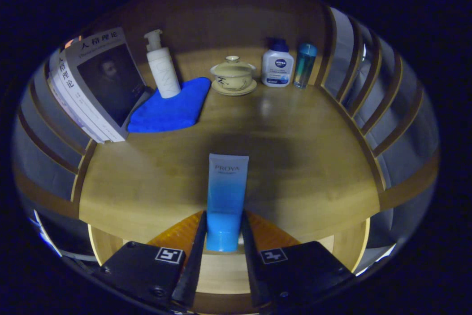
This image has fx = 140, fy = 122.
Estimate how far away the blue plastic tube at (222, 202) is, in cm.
12.4
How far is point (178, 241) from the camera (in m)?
0.080
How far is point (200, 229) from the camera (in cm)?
10.2
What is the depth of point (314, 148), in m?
0.174
